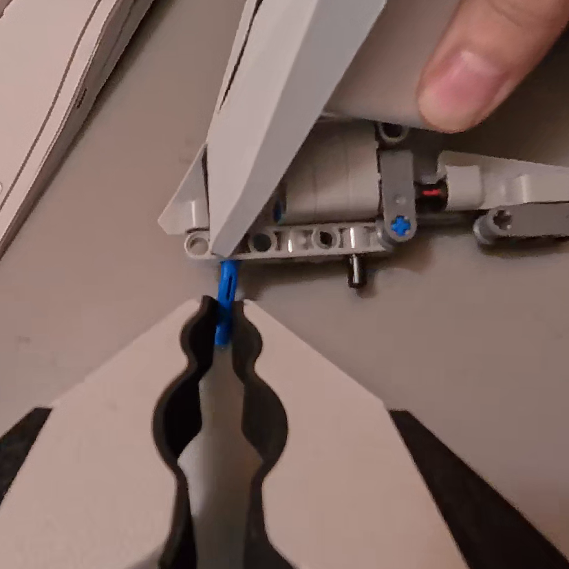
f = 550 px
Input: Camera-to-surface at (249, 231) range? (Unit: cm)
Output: 14.3
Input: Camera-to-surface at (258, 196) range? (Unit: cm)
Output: 12.9
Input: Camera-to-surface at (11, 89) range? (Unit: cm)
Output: 18.5
